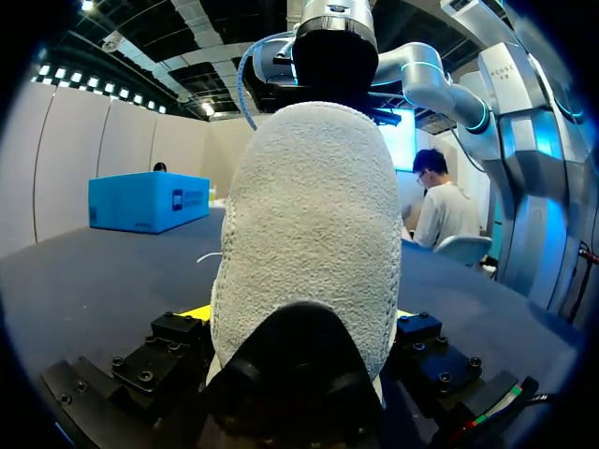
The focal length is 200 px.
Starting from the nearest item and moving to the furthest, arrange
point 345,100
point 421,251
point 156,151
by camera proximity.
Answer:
point 345,100
point 421,251
point 156,151

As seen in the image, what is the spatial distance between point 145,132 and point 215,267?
8.209 feet

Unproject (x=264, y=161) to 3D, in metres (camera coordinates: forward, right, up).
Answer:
(0.063, -0.011, 0.023)

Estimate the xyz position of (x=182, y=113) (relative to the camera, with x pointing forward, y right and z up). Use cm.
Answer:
(404.2, -315.7, 315.1)

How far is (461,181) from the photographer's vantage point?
2195 millimetres

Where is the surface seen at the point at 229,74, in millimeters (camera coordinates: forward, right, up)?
(3196, -1506, 3427)

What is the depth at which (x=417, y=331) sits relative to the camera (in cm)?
6.1

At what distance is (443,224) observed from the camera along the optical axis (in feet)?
2.41

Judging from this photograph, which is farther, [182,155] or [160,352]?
[182,155]

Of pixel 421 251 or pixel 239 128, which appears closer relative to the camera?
pixel 421 251

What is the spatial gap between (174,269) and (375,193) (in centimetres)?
24.5

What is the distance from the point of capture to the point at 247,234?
0.06 meters

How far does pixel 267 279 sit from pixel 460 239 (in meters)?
0.93

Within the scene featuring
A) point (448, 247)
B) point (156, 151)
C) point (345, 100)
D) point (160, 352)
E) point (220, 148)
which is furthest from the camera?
point (220, 148)

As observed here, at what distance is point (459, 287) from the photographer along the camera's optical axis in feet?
0.66

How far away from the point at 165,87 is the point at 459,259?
5878 millimetres

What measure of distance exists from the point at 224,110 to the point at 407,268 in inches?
231.67

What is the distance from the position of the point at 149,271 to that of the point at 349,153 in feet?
0.83

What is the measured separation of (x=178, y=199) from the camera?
0.46 metres

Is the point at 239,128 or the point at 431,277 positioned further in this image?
the point at 239,128

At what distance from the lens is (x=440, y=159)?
0.87m

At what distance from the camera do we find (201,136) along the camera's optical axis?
2.29m

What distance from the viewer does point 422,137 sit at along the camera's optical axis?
2019 mm
